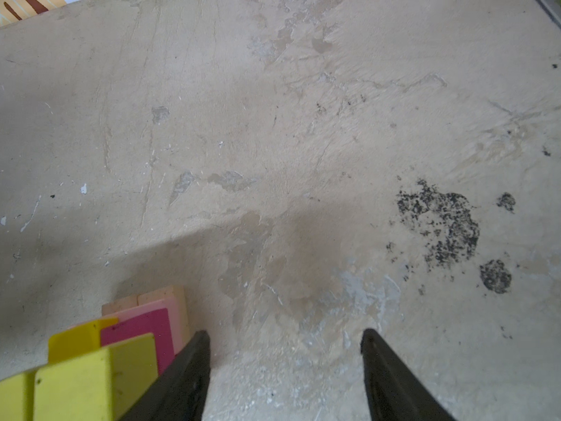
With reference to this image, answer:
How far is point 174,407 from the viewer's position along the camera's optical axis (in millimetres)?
67

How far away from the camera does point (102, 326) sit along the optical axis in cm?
12.4

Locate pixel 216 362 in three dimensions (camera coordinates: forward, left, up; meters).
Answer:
(0.153, 0.041, -0.091)

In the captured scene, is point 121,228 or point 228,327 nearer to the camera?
point 228,327

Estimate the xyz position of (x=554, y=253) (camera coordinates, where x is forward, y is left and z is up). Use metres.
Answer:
(0.146, -0.173, -0.025)

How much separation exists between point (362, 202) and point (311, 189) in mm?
37

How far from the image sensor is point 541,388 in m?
0.130

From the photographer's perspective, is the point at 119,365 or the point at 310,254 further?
the point at 310,254

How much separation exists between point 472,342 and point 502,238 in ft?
0.215

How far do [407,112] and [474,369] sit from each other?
0.544 feet

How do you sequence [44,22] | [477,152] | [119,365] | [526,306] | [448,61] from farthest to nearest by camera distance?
1. [44,22]
2. [448,61]
3. [477,152]
4. [526,306]
5. [119,365]

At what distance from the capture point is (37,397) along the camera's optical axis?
89 millimetres

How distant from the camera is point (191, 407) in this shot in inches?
3.14

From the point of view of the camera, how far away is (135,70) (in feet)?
0.753

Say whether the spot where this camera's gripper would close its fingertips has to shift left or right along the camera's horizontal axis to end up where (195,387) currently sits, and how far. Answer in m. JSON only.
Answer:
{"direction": "left", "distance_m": 0.029}

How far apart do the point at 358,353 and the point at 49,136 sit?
0.307 meters

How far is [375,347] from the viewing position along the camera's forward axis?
3.22 inches

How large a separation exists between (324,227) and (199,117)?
0.139 metres

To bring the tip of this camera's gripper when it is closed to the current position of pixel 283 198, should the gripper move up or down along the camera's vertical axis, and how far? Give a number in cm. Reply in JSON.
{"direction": "up", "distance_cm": 5.8}

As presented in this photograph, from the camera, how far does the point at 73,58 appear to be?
0.801 feet

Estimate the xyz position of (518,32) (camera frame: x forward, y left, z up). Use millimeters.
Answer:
(192, -197, 138)

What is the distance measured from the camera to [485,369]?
0.135 metres

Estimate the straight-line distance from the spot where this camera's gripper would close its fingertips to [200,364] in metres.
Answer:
0.030

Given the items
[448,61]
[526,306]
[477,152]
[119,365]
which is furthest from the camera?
[448,61]

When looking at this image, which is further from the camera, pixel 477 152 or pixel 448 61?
pixel 448 61

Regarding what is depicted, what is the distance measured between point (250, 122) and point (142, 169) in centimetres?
9.7

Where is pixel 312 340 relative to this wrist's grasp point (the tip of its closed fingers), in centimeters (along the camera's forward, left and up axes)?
(5.5, -2.0, -2.7)
